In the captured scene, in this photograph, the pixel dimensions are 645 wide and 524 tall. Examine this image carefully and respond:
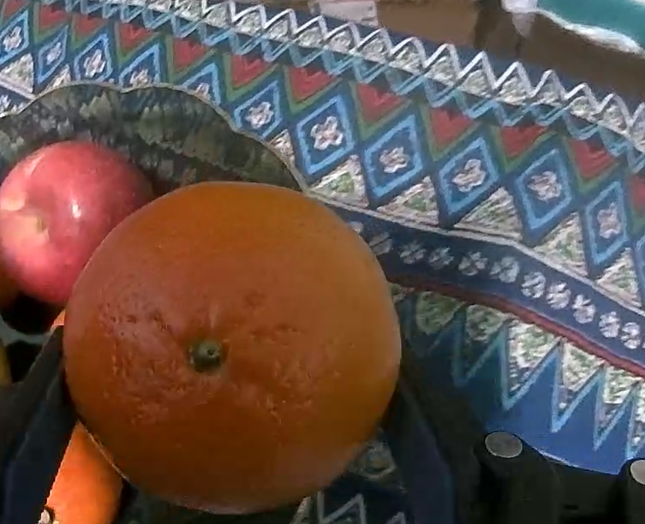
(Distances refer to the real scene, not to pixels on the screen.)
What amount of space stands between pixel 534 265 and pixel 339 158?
0.101 m

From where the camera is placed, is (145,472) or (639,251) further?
(639,251)

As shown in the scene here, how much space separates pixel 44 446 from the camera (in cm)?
8.0

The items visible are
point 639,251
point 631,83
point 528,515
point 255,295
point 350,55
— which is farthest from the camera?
point 631,83

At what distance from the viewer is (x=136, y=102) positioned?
0.221 meters

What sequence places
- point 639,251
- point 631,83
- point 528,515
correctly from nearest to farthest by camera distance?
1. point 528,515
2. point 639,251
3. point 631,83

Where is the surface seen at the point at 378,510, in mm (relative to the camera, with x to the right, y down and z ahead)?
(24, 93, 182)

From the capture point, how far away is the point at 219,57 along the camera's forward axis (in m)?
0.260

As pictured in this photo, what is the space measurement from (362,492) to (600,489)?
12.3 centimetres

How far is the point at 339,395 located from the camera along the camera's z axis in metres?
0.091

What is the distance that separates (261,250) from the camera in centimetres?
9.1

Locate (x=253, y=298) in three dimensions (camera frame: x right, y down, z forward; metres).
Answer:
(-0.011, 0.006, 0.087)

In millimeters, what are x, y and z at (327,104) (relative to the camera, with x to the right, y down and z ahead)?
(4, -74, 244)

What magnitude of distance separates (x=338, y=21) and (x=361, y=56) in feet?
0.090

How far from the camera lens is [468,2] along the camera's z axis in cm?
52.8

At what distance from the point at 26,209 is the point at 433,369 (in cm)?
17.3

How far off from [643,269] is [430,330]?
0.107 m

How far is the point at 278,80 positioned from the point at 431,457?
211 millimetres

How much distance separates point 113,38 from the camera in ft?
0.861

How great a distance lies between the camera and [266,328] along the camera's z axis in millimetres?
86

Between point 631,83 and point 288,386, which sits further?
point 631,83

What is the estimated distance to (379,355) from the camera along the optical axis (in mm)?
96
